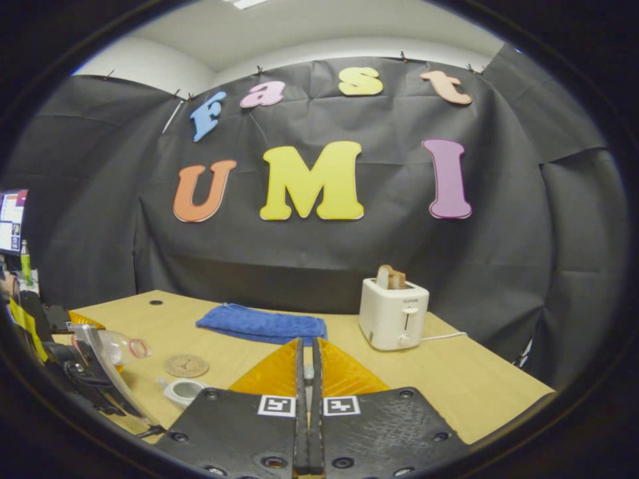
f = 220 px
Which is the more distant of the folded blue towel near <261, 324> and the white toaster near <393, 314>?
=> folded blue towel
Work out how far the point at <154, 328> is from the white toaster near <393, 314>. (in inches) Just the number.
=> 23.8
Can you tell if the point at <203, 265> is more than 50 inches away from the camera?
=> no
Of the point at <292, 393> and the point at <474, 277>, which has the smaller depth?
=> point at <292, 393>
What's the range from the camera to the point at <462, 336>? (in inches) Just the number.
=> 16.5
